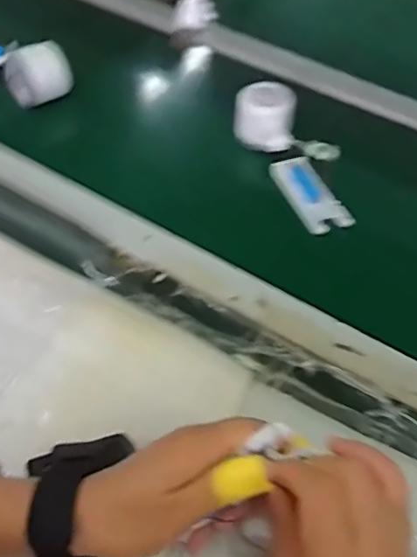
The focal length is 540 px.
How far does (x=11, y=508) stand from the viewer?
12.85 inches

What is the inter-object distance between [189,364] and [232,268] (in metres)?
0.11

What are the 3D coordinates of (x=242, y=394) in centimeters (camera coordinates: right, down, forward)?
(2.7, 9.2, 42.0)

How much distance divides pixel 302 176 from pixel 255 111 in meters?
0.09

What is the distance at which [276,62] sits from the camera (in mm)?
749

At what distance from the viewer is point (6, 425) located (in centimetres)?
40.9

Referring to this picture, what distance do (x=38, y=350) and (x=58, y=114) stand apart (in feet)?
1.29

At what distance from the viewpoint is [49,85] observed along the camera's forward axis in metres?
0.63

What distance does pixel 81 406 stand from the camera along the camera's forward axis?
416 mm

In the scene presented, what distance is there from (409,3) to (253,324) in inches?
26.10

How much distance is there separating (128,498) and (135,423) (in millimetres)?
118

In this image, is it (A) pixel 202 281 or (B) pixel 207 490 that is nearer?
(B) pixel 207 490

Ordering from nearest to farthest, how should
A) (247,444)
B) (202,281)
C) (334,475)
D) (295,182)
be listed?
1. (334,475)
2. (247,444)
3. (202,281)
4. (295,182)

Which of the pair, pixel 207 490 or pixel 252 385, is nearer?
pixel 207 490

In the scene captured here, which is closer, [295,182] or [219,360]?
[219,360]

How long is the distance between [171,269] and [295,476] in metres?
0.26

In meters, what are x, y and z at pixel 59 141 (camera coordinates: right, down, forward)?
(-0.199, -0.183, 0.732)

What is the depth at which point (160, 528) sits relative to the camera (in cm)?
28.0

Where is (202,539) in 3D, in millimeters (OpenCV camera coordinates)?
(-4, 176, 357)

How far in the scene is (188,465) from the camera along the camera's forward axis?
0.963 ft

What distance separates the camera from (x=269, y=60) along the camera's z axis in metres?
0.75

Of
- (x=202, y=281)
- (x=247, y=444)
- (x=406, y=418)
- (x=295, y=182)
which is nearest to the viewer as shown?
(x=247, y=444)

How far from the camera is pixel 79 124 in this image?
2.412ft
